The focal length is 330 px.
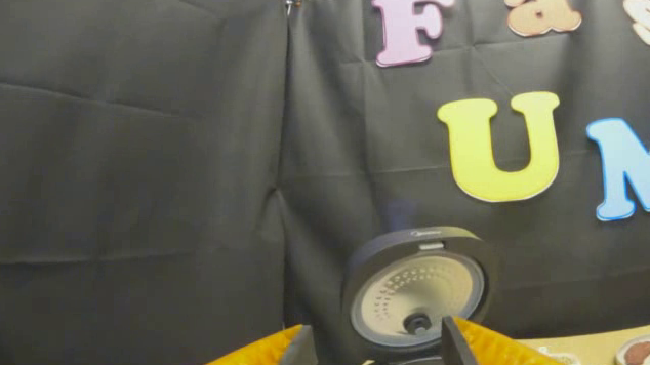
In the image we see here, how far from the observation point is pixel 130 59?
727 mm

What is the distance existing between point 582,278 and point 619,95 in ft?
2.031

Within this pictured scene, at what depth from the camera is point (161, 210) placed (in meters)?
0.777

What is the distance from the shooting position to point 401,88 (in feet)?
3.245

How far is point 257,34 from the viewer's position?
1.120 metres

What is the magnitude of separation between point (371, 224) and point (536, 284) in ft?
1.747

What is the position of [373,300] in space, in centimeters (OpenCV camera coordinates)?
(6.8, 20.5, 46.5)

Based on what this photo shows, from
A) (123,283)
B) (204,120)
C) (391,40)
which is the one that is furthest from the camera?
(391,40)

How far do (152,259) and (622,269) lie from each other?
125.6 centimetres

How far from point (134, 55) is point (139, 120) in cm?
21.1

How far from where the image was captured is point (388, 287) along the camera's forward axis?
1.502ft

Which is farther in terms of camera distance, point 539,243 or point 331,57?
point 331,57

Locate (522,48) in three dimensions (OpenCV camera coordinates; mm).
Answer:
(602, -472, 803)

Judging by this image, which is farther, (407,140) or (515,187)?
(407,140)

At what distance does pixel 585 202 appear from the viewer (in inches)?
26.75

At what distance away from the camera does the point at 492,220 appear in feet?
2.639

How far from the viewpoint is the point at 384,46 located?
3.430 feet

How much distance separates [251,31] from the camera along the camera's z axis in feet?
3.596

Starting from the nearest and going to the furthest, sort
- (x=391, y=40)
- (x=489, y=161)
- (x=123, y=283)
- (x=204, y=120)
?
(x=123, y=283), (x=489, y=161), (x=204, y=120), (x=391, y=40)

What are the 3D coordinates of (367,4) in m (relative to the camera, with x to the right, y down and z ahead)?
(0.144, -0.795, 1.111)

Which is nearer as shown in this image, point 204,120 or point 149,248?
point 149,248

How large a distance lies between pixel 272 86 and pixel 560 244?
1116 millimetres

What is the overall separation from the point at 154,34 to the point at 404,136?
0.847m
